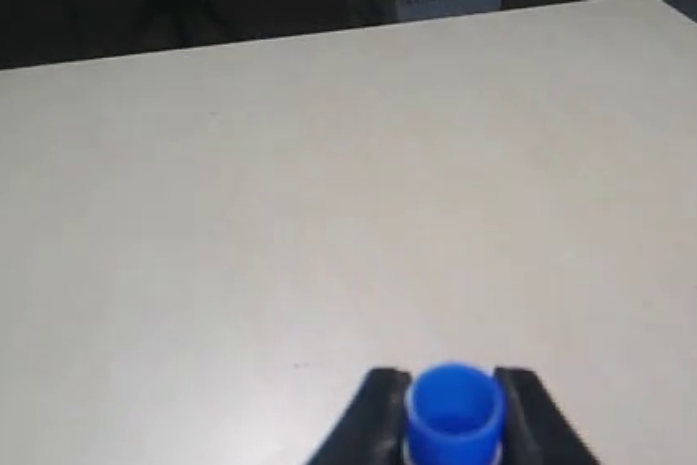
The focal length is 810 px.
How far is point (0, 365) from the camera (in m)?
0.37
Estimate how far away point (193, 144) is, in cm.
54.0
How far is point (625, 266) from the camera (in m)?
0.43
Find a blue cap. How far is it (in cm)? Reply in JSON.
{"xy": [455, 404], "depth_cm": 10.6}
